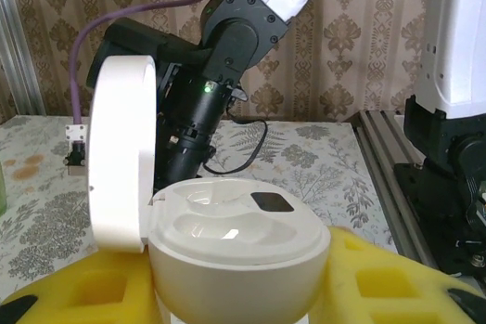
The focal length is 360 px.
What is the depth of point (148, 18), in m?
0.71
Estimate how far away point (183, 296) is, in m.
0.07
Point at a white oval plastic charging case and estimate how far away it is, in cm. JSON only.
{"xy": [240, 249], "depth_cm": 6.4}
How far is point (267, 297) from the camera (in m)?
0.06
